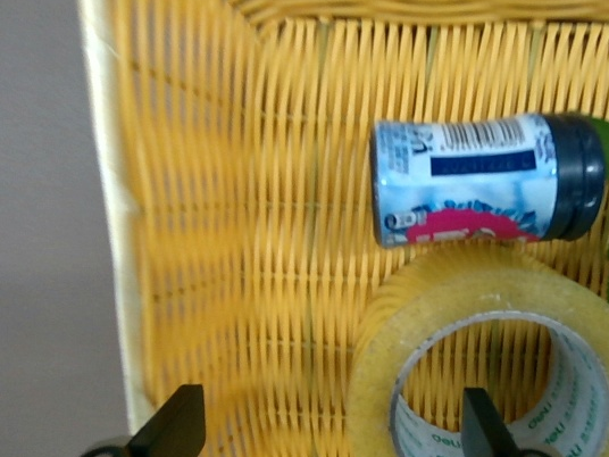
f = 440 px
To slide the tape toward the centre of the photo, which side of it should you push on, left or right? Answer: Right.
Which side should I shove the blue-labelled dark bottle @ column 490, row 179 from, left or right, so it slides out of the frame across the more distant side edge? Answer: Right.
